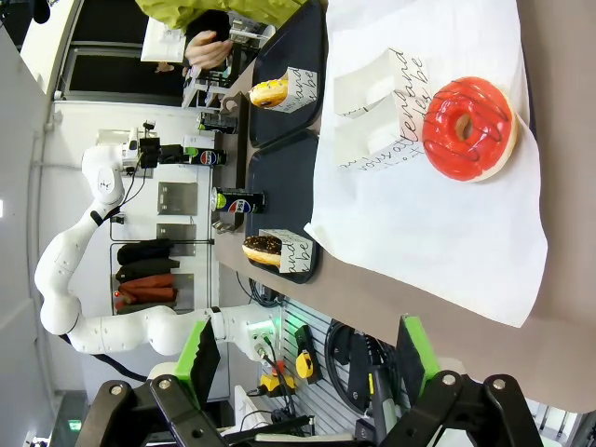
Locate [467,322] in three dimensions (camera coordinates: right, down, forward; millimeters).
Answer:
(164, 90, 292)

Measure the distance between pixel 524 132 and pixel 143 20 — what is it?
13.958 feet

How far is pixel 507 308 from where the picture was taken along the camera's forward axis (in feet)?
0.728

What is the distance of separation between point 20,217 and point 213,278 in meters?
2.252

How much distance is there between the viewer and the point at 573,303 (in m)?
0.196

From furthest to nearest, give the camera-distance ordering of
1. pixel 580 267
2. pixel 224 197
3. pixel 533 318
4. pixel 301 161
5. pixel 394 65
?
pixel 224 197
pixel 301 161
pixel 394 65
pixel 533 318
pixel 580 267

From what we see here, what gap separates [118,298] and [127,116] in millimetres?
1958

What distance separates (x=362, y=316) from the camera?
1.433 ft

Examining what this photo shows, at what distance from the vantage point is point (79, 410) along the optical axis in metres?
2.813

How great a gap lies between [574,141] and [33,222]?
3817 millimetres

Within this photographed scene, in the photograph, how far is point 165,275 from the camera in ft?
11.256

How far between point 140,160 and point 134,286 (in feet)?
9.173

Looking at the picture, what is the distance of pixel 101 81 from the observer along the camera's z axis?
3043 mm

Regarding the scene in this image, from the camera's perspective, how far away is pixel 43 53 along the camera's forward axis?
2.418 metres

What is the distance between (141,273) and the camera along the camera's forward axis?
3.318 m

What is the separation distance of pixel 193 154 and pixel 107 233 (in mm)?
2879

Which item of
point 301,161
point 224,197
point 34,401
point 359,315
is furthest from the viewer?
point 34,401

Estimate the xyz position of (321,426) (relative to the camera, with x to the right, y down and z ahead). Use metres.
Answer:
(0.062, 0.525, 0.798)

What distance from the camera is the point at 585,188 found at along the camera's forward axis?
0.189 m

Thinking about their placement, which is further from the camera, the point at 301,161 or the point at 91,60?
the point at 91,60

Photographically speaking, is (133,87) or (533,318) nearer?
(533,318)

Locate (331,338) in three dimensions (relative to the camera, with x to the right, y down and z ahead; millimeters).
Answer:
(76, 247, 740)

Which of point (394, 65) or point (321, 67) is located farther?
point (321, 67)
